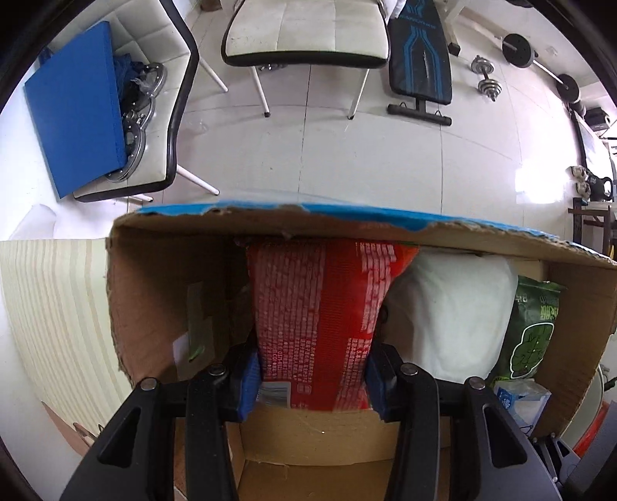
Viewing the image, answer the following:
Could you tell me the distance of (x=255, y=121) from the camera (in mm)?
798

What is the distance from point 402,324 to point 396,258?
0.058 m

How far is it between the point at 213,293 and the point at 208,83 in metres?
1.109

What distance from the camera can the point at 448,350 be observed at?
10.7 cm

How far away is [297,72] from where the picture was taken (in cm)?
75.9

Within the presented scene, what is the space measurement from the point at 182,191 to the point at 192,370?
918 mm

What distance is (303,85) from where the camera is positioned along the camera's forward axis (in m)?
0.771

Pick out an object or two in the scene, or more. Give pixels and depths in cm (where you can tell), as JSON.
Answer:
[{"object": "black exercise bench", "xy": [420, 62]}, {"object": "white chair", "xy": [304, 39]}, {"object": "red packet", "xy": [319, 323], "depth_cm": 8.5}, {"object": "blue board", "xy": [73, 112]}, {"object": "cardboard box", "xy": [162, 292], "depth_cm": 7.7}, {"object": "striped tabletop", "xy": [50, 308]}]

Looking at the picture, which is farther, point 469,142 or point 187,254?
point 469,142

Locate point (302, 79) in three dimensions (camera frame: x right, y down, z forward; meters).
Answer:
(-0.031, -0.753, 0.766)

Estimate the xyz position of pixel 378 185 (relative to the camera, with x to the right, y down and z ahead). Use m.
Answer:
(0.257, -0.289, 0.841)

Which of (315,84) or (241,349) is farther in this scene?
(315,84)

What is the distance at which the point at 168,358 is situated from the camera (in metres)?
0.082

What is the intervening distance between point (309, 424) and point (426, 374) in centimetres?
15.2

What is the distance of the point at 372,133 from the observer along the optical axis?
0.804 meters

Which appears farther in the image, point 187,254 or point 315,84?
point 315,84

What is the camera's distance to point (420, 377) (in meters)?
0.066

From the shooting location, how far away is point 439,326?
0.346 feet
